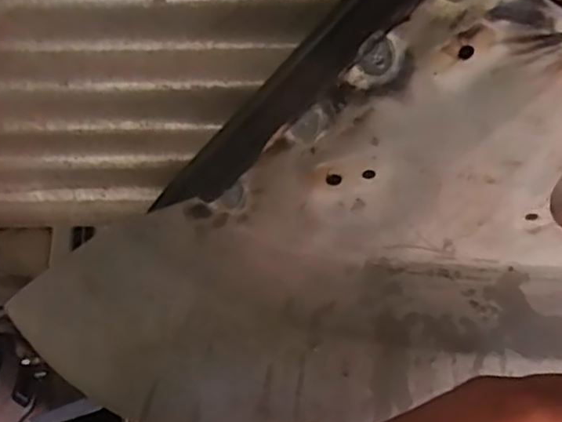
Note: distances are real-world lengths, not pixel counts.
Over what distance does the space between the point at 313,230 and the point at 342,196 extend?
29mm

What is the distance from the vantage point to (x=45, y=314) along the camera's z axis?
18.42 inches

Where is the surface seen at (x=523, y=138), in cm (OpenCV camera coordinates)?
(13.6, -4.0, 34.8)

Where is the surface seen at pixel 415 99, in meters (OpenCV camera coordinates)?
(0.078, -0.064, 0.362)

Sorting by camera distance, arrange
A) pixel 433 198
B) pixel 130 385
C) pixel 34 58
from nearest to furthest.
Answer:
pixel 433 198 → pixel 130 385 → pixel 34 58

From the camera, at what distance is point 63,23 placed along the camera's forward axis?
0.53m

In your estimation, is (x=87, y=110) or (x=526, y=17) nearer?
(x=526, y=17)

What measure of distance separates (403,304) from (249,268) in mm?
102

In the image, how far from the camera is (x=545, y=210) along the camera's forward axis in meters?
0.37

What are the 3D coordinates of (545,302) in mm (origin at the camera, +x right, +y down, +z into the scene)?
(166, 58, 386)

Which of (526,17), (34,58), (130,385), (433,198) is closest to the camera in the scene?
(526,17)

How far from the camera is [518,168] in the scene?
356mm

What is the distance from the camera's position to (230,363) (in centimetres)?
40.5

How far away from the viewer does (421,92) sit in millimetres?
360

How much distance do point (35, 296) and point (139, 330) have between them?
0.11 metres

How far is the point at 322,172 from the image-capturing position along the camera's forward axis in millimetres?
389

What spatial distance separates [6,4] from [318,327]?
371mm

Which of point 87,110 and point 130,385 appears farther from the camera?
point 87,110

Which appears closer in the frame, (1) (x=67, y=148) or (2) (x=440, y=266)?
(2) (x=440, y=266)

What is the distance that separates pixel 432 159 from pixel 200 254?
16.5 centimetres

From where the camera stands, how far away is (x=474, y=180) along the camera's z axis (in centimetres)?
36.4

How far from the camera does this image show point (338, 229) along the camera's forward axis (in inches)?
15.87

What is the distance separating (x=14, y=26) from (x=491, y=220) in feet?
1.38
